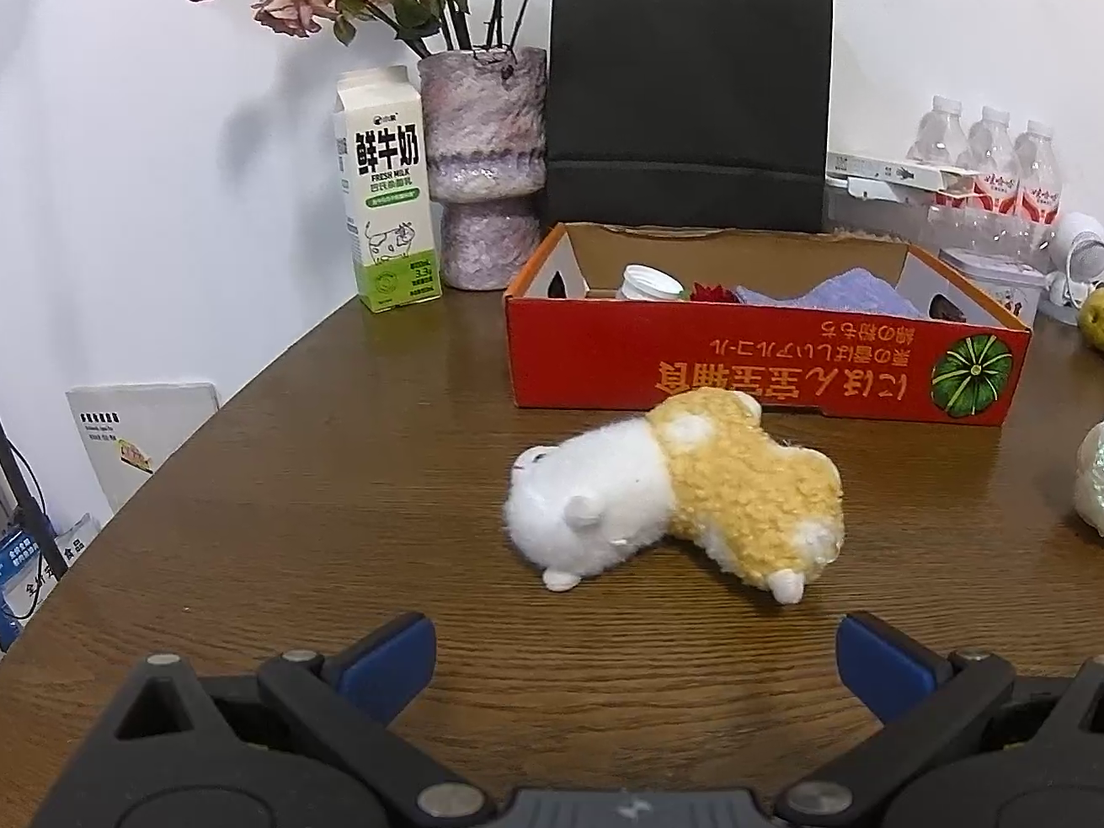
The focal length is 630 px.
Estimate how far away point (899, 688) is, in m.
0.10
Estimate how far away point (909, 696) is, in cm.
10.0
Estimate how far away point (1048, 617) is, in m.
0.23
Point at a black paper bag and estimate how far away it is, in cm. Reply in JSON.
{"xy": [689, 88], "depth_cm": 47.7}
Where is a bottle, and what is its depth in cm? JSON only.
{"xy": [988, 153], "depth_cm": 55.0}
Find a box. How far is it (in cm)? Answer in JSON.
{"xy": [581, 347], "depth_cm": 35.0}
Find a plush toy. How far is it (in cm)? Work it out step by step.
Pixel: (693, 468)
Edges: (510, 482), (840, 501)
Apparent size = sqrt((840 - 510)^2 + (501 - 482)^2) = 331 px
Actual size: about 12.7 cm
Depth = focal length * actual size / apparent size = 630 * 12.7 / 331 = 24.2 cm
